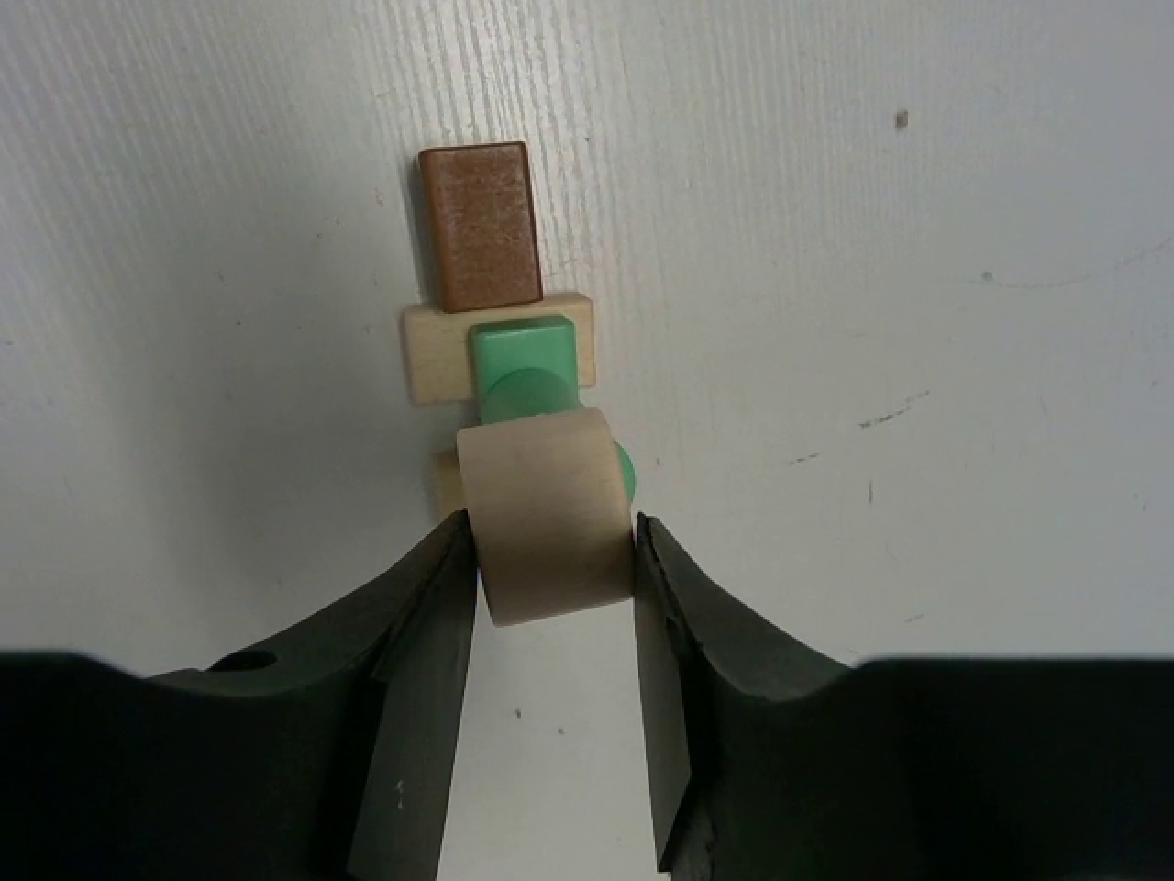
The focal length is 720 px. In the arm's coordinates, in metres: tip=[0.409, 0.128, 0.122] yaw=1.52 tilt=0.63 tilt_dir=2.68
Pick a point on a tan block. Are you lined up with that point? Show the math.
Tan block: pixel (543, 478)
Spot straight below the gripper: (557, 531)
Gap right in the picture ≈ -0.004 m
Gap up in the picture ≈ 0.016 m
Picture right, in the arm's axes = (cos(yaw), sin(yaw)) = (cos(1.52), sin(1.52)) = (0.051, 0.999)
Picture up, in the arm's axes = (-sin(yaw), cos(yaw)) = (-0.999, 0.051)
Move = gap right × picture right + gap up × picture up = -0.004 × (0.051, 0.999) + 0.016 × (-0.999, 0.051) = (-0.016, -0.003) m
New position = tip + move = (0.409, 0.128) + (-0.016, -0.003) = (0.393, 0.125) m
Distance to move = √((-0.016)² + (-0.003)²) = 0.016 m
Lined up (within 0.02 m)? 0.016 < 0.02, so yes
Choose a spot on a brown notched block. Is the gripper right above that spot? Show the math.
Brown notched block: pixel (479, 197)
Spot straight below the gripper: (557, 531)
Gap right in the picture ≈ -0.002 m
Gap up in the picture ≈ 0.067 m
Picture right, in the arm's axes = (cos(yaw), sin(yaw)) = (cos(1.52), sin(1.52)) = (0.051, 0.999)
Picture up, in the arm's axes = (-sin(yaw), cos(yaw)) = (-0.999, 0.051)
Move = gap right × picture right + gap up × picture up = -0.002 × (0.051, 0.999) + 0.067 × (-0.999, 0.051) = (-0.067, 0.001) m
New position = tip + move = (0.409, 0.128) + (-0.067, 0.001) = (0.342, 0.129) m
Distance to move = √((-0.067)² + 0.001²) = 0.067 m
Lined up (within 0.02 m)? 0.067 ≥ 0.02, so no
